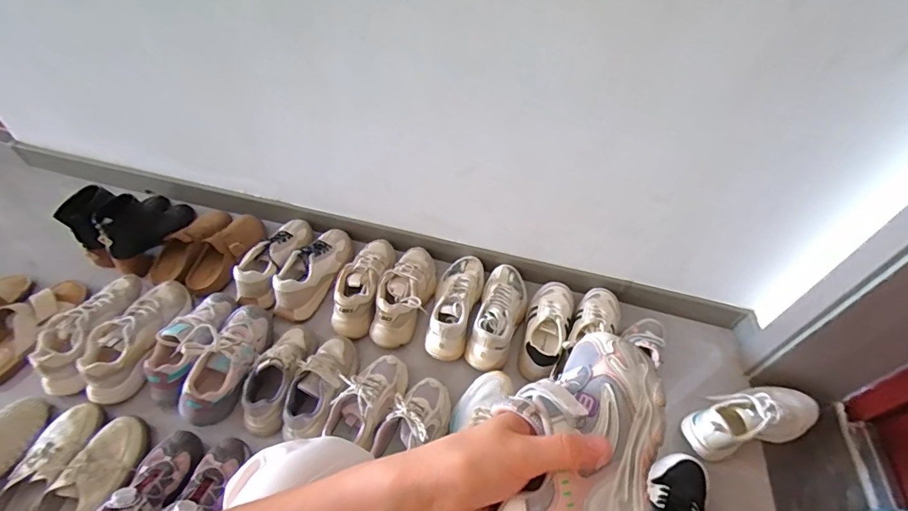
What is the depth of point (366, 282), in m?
0.909
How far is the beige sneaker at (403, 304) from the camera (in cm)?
94.0
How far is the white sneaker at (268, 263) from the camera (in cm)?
97.1
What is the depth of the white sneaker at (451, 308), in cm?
92.1
